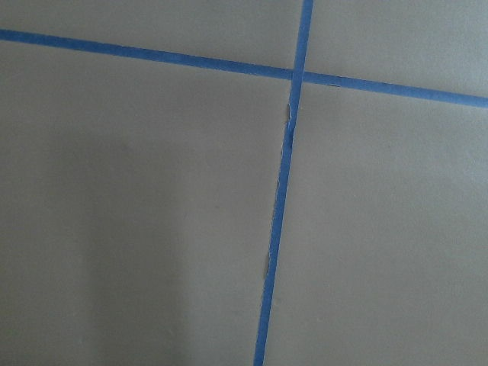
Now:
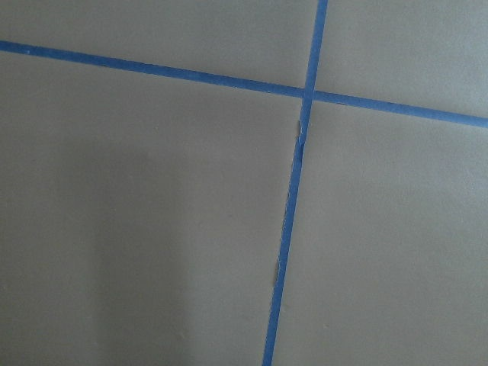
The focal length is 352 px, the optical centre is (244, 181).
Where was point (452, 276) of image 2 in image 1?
[451, 265]
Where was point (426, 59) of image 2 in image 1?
[423, 35]
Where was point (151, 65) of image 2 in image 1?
[128, 47]
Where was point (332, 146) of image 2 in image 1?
[324, 130]
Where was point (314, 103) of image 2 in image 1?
[304, 85]
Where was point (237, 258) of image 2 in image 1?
[226, 250]
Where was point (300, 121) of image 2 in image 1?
[289, 105]
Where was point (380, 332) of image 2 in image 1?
[376, 324]
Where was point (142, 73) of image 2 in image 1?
[119, 56]
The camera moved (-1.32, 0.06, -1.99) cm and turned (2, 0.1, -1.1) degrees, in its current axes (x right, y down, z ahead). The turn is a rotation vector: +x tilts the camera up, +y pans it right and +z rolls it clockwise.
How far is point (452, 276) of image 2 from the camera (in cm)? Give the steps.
Same point in image 1: (451, 265)
Lens distortion: small
Corrected for the turn = (451, 265) rotated by (-2, -0.1, 1.1) degrees = (450, 282)
Disparity in y = 282 - 276 = 6 px, too small to triangulate
Depth ≈ 39.0 cm
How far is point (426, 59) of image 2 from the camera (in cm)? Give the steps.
Same point in image 1: (423, 35)
Lens distortion: small
Corrected for the turn = (423, 35) rotated by (-2, -0.1, 1.1) degrees = (422, 53)
Disparity in y = 53 - 59 = -6 px, too small to triangulate
Depth ≈ 37.5 cm
